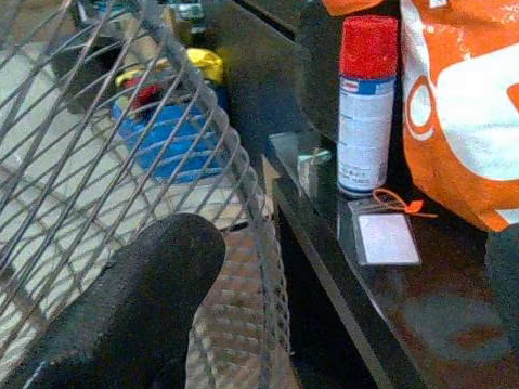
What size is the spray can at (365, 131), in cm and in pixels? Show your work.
Physical size ~ 19.2 cm
Edges: (364, 195), (369, 16)
Apparent size = sqrt((369 - 364)**2 + (195 - 16)**2) = 179 px
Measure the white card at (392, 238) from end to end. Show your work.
Physical size ~ 5.2 cm
Edges: (362, 238), (413, 238)
Apparent size = 413 - 362 = 51 px
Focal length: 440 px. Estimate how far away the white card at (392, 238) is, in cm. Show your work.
Depth = focal length * physical size / apparent size = 440 * 5.2 / 51 = 44.9 cm
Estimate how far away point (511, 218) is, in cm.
42.1
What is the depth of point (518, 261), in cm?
8.8
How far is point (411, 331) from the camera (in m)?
0.37
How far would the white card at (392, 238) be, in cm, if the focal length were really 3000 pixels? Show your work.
Depth = focal length * physical size / apparent size = 3000 * 5.2 / 51 = 305.9 cm
